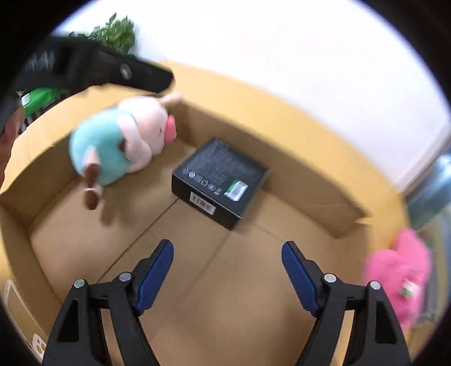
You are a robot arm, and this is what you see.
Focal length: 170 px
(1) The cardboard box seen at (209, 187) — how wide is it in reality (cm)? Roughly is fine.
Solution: 9 cm
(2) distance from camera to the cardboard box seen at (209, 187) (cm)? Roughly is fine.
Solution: 19 cm
